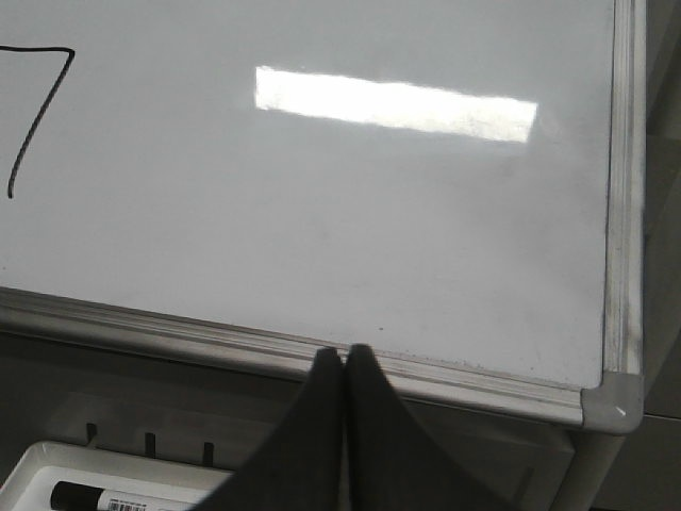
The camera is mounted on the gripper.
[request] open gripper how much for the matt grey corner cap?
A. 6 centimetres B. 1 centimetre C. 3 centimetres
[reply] C
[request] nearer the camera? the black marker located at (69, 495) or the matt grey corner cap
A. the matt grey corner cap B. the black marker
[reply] A
